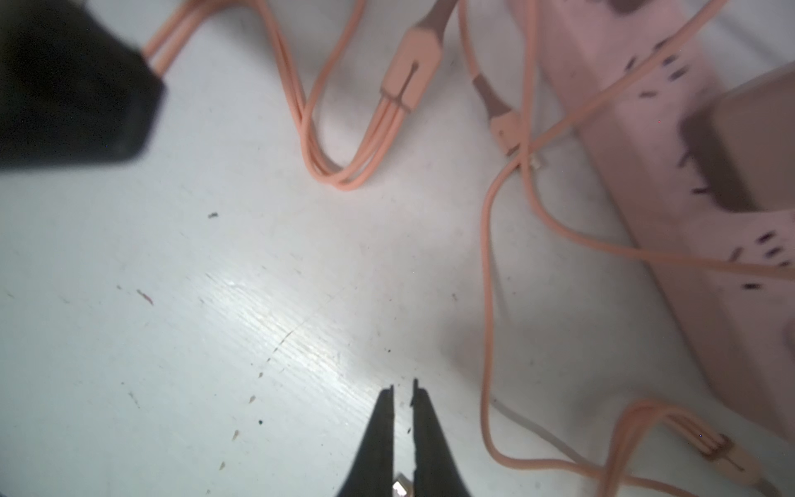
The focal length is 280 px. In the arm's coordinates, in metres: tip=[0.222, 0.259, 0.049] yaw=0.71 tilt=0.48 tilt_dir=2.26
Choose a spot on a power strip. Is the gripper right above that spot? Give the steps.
Power strip: at (666, 206)
Going straight down, the gripper lands at: (400, 356)
Offset right in the image ≈ 0.107 m
Offset up in the image ≈ 0.068 m
Image right, in the arm's axes = (cos(yaw), sin(yaw)) = (cos(0.71), sin(0.71)) = (0.758, 0.652)
Image up, in the arm's axes = (-sin(yaw), cos(yaw)) = (-0.652, 0.758)
Move = offset right × image right + offset up × image up = 0.107 × (0.758, 0.652) + 0.068 × (-0.652, 0.758) = (0.037, 0.121) m
Target = tip + move = (0.222, 0.259) + (0.037, 0.121) = (0.259, 0.380) m
Distance to move = √(0.037² + 0.121²) = 0.127 m
Lined up (within 0.02 m)? 0.127 ≥ 0.02, so no
